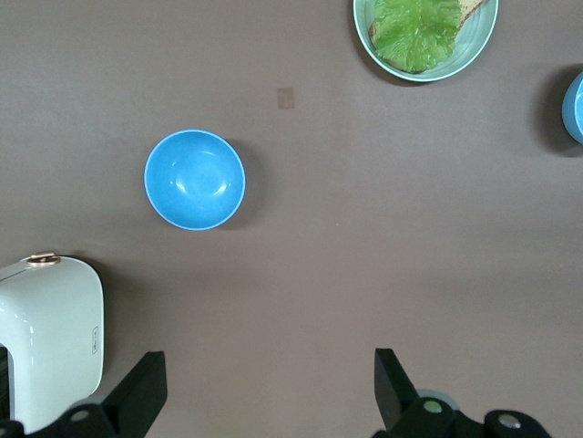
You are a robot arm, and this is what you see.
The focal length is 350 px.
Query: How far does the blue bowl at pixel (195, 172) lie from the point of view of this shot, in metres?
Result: It's about 0.519 m away.
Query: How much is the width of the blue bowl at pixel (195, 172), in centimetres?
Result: 13.6 cm, roughly.
